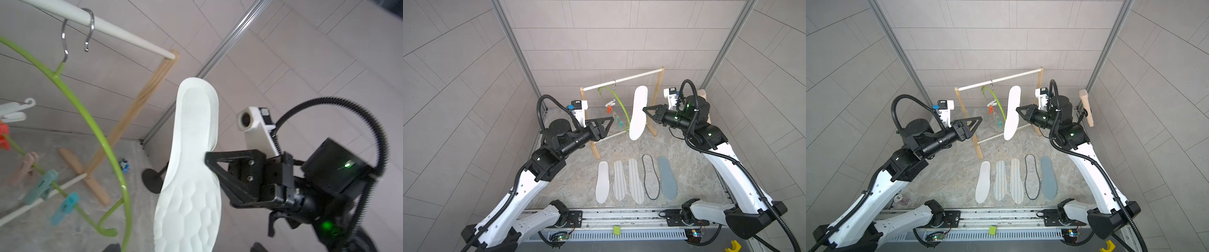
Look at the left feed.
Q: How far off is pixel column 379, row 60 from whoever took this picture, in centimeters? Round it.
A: 64 cm
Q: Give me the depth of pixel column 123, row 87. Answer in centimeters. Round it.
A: 70 cm
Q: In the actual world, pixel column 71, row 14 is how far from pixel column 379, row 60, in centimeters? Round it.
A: 80 cm
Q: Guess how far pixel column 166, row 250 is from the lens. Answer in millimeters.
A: 201 mm
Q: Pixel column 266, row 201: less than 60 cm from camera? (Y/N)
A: Y
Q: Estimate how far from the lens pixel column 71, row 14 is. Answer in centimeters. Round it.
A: 17 cm
